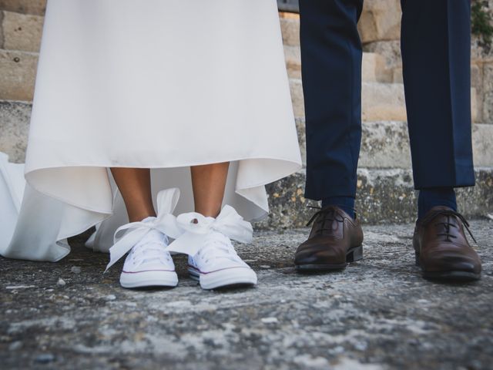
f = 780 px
What's the spatial distance between the white sneaker at (x=219, y=264) and the shoe laces at (x=447, y=223)? Answer in metres. Roughly is fine. Digits only. 0.4
teleop here, will the white sneaker at (x=219, y=264) fit between the pads at 0.19 meters open? Reply YES or NO. YES
I'm curious how wide the brown leather dress shoe at (x=445, y=247) is. Answer in metres. Roughly is fine. Digits only. 0.1
